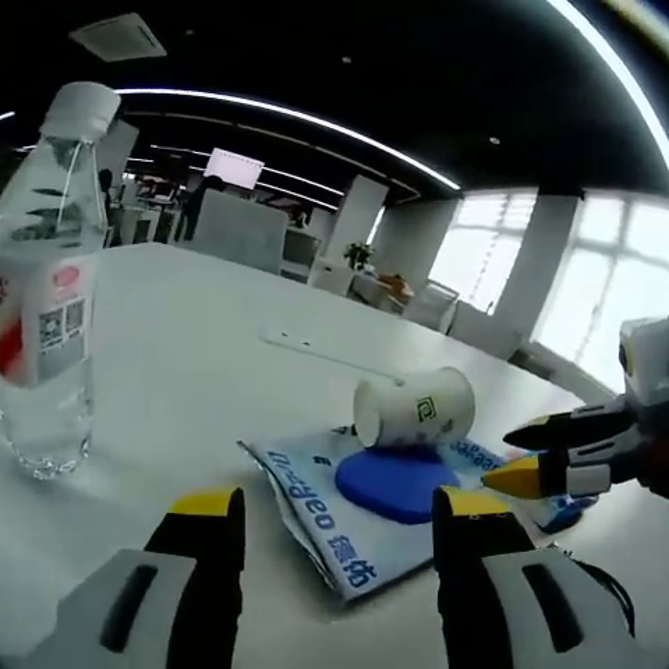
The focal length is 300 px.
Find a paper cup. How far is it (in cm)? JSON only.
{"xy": [427, 407], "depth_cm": 21.3}
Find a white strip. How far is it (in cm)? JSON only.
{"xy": [436, 174], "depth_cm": 362.5}
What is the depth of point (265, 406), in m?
0.242
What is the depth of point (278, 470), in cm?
14.3
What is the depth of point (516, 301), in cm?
267.7
